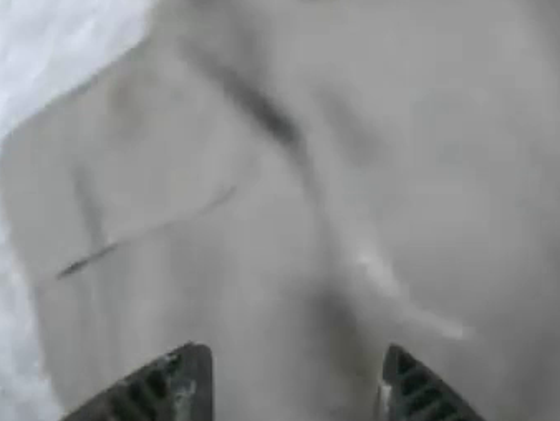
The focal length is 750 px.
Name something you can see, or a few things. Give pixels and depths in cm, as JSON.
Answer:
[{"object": "sleeve", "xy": [217, 181], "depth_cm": 14.9}]

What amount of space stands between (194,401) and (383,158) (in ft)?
0.198

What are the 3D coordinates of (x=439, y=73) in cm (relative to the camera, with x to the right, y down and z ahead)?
(3.0, -2.6, 14.4)

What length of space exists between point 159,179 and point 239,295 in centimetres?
3.1

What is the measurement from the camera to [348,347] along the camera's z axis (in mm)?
166

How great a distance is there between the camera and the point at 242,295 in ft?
0.523

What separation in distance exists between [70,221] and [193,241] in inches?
0.99

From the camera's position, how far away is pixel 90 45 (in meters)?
0.137

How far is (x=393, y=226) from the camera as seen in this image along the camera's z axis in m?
0.154

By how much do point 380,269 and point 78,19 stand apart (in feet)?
0.253

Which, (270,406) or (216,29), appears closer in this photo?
(216,29)

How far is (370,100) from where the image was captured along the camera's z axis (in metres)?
0.146

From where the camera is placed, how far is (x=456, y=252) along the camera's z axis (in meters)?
0.157

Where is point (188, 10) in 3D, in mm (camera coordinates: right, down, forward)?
(-17, -36, 137)

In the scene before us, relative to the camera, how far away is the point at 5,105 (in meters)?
0.141

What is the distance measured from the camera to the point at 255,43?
141mm
